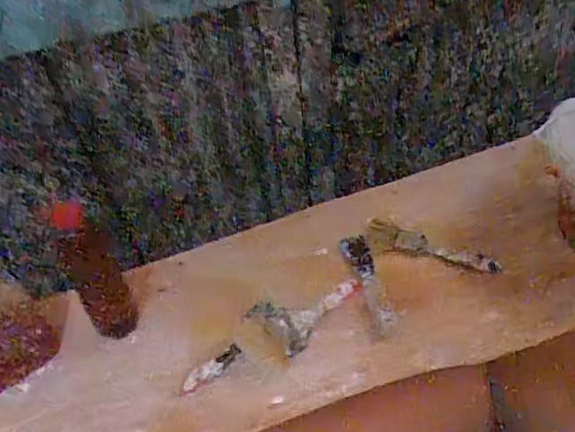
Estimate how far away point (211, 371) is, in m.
0.724
